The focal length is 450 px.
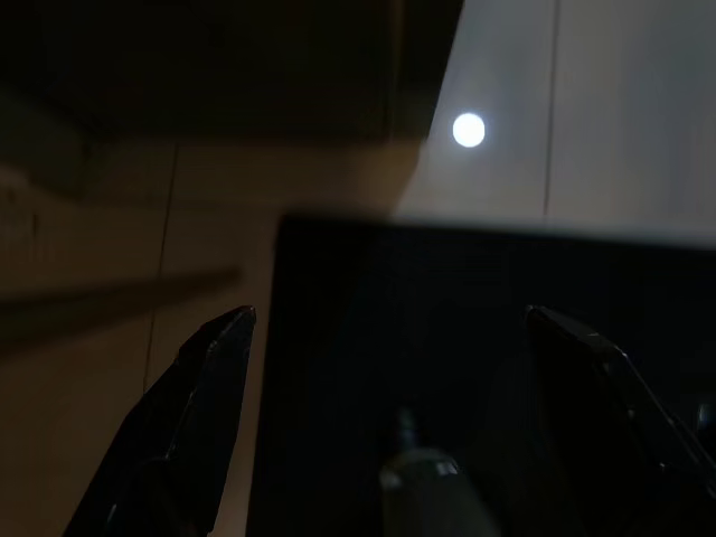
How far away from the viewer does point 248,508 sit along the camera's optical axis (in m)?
0.636

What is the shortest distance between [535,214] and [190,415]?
652 mm

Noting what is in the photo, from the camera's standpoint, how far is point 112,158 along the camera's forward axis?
790 millimetres

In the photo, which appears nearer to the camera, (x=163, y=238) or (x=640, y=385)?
(x=640, y=385)

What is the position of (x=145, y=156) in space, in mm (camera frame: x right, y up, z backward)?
(-373, 199, -785)

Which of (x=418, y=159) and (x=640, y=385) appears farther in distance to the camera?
(x=418, y=159)

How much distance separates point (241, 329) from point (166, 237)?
70.2 cm

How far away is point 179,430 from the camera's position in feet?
0.234

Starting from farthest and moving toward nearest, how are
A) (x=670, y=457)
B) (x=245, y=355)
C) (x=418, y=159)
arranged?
(x=418, y=159) → (x=245, y=355) → (x=670, y=457)

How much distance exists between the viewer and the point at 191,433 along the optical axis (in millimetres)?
74

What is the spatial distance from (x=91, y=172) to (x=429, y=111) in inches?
24.12

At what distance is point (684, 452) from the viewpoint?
0.218 feet

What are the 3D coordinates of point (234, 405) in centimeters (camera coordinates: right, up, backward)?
(-2.6, -2.8, -9.3)

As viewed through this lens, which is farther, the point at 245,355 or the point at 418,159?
the point at 418,159

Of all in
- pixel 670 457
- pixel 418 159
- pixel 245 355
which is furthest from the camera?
pixel 418 159

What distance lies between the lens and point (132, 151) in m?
0.795

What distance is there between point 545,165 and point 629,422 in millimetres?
645

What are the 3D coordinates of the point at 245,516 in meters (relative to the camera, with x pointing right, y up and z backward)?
(-0.160, -0.351, -0.635)

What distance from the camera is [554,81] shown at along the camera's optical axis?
657 mm

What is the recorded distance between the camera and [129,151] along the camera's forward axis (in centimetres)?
79.5

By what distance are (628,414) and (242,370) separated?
0.075m

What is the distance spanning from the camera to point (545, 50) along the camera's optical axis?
66.0cm
